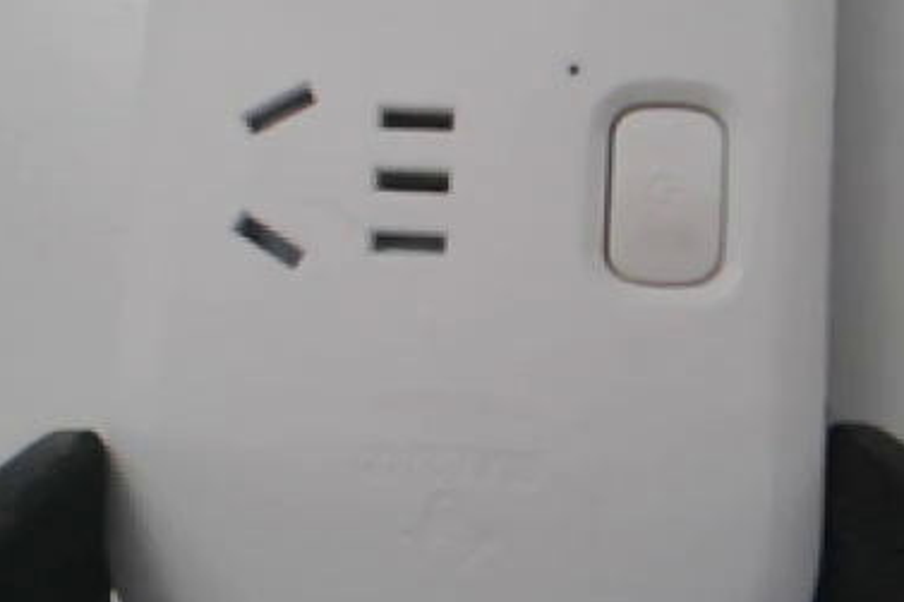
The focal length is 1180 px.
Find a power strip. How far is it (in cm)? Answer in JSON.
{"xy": [468, 420], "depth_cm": 11.1}
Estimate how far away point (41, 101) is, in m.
0.150
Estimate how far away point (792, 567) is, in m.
0.107
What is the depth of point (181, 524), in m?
0.113
